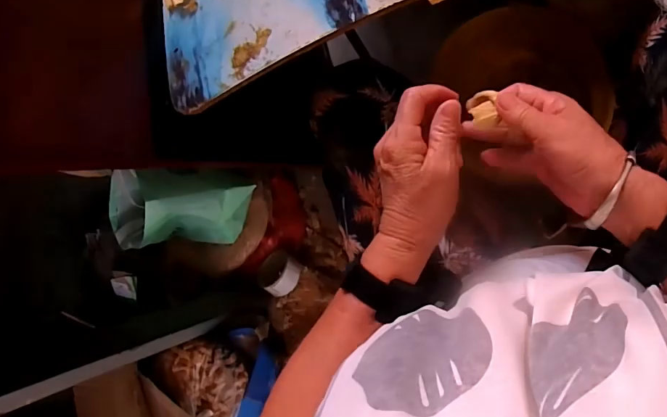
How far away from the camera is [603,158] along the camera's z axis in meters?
0.262

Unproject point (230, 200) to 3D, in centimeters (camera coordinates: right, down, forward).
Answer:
(-18.8, -1.7, 79.2)

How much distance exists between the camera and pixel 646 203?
245 millimetres

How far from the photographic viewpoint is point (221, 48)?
456 millimetres

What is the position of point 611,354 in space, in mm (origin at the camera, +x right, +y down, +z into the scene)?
(131, 71, 176)

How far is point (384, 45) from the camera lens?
0.830m

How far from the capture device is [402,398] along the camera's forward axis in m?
0.194

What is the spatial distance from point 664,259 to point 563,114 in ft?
0.425

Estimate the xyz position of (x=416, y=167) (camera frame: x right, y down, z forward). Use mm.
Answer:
(60, -30, 319)

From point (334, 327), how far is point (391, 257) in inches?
2.72

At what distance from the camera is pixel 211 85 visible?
46.2 cm

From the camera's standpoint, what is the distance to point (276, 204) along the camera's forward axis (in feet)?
3.052

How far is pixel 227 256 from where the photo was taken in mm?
892

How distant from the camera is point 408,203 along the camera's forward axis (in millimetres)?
328
